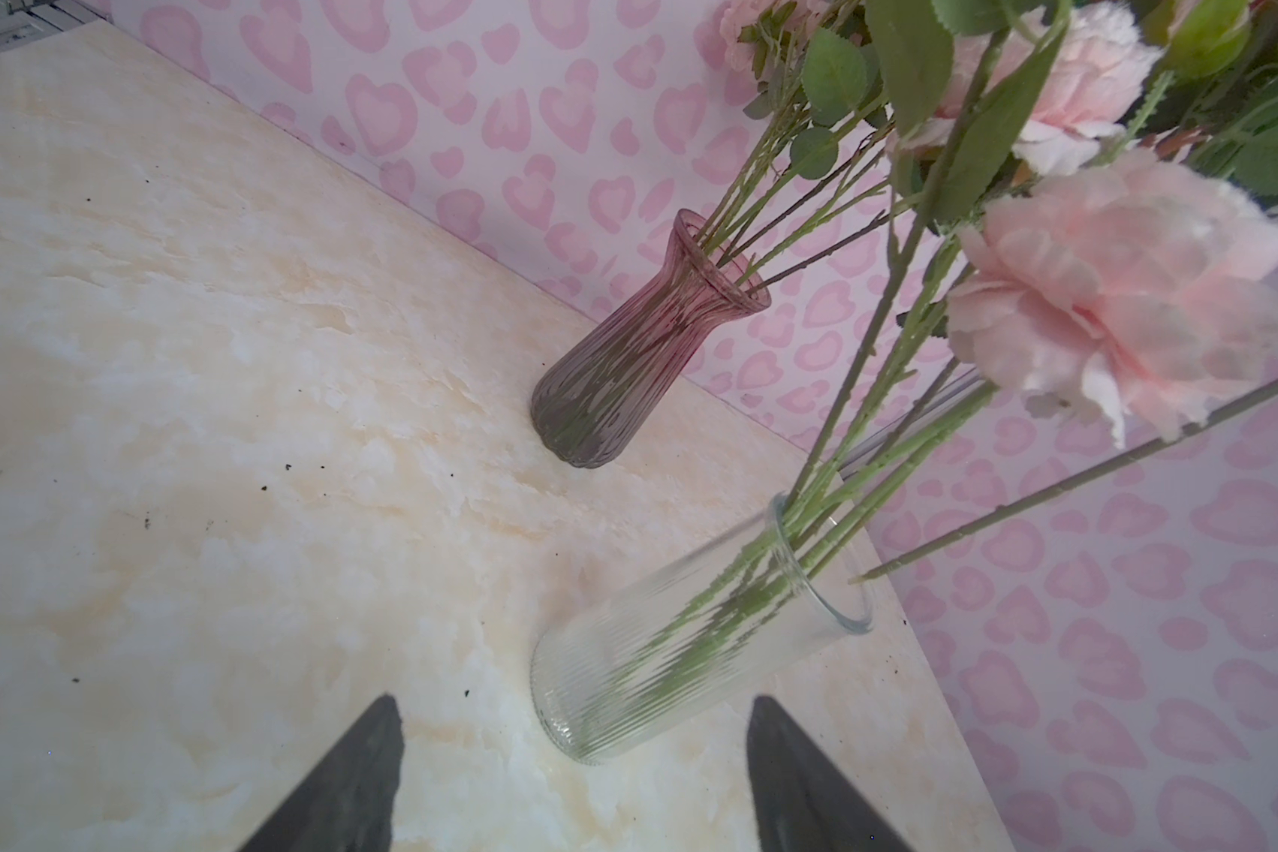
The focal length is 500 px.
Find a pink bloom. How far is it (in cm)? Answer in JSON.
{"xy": [1116, 311], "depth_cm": 12.5}
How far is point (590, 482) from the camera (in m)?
0.487
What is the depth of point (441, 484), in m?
0.383
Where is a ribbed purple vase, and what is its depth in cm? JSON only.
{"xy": [601, 389], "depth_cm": 43.6}
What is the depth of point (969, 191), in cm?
15.5
